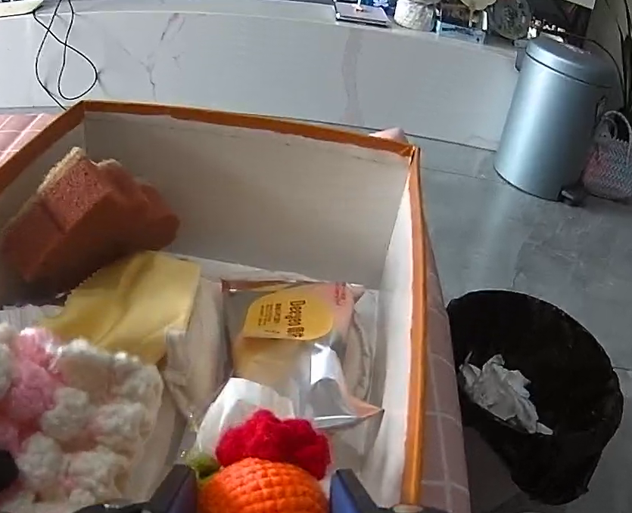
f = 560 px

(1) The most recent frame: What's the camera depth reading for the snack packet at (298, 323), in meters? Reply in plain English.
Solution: 0.29 m.
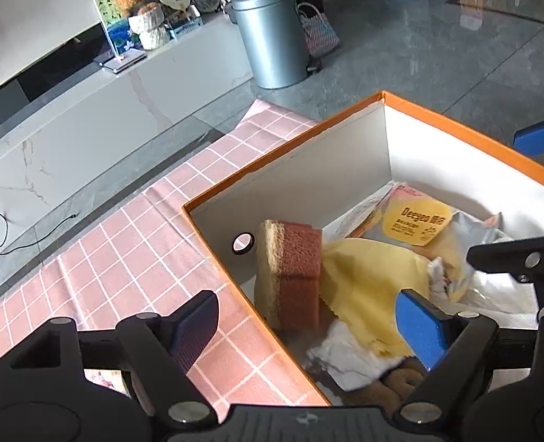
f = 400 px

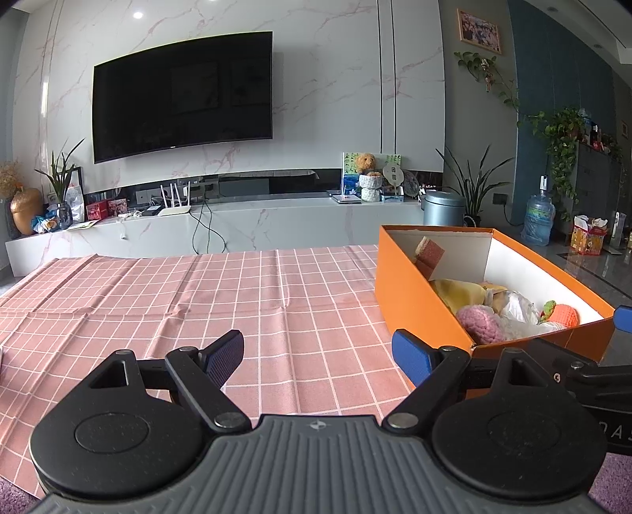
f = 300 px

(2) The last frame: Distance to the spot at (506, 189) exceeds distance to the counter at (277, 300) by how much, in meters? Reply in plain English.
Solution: Depth difference is 1.59 m.
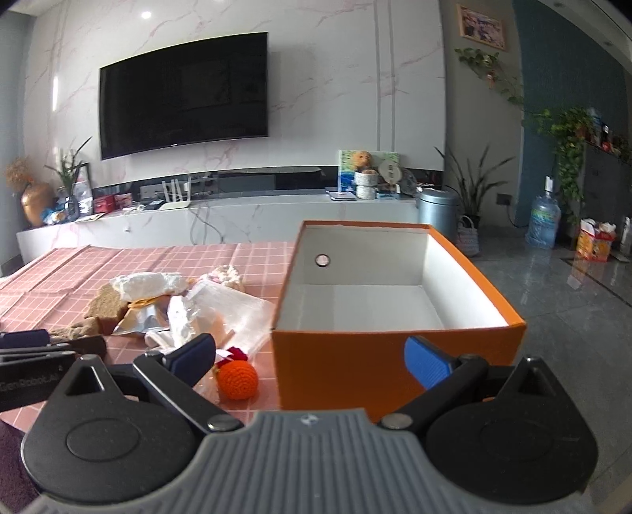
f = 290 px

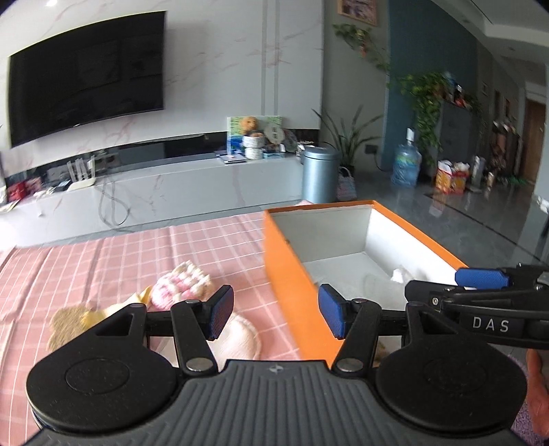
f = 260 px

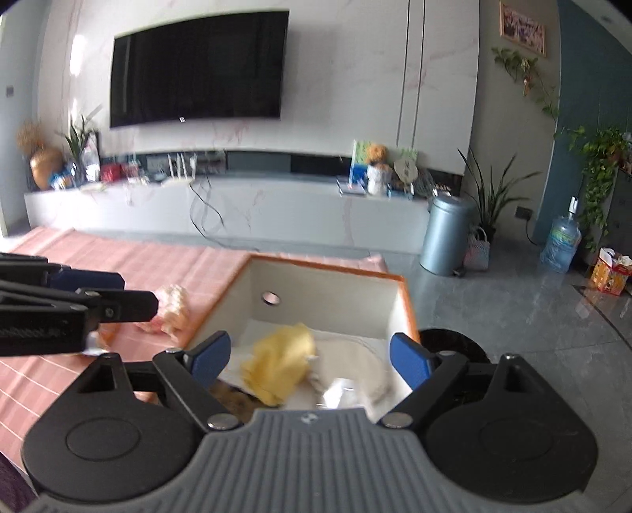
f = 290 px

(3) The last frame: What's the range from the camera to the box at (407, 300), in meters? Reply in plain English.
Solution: Around 0.34 m.
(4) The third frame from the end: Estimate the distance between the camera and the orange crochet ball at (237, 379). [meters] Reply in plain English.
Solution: I'd say 0.27 m.
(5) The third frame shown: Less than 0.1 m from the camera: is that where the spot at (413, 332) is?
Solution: Nope.
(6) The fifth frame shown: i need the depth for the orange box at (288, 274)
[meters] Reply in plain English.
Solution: 0.31 m from the camera.
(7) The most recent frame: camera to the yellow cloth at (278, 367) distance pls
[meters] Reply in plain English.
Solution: Around 0.29 m.
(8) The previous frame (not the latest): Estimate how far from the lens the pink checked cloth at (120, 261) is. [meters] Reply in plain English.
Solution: Maybe 0.45 m.
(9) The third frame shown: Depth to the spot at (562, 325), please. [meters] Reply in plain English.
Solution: Its depth is about 0.23 m.
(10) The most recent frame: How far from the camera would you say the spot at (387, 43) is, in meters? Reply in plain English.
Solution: Depth: 1.35 m.
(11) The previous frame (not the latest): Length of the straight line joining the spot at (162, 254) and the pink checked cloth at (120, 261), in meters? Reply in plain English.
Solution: My estimate is 0.09 m.
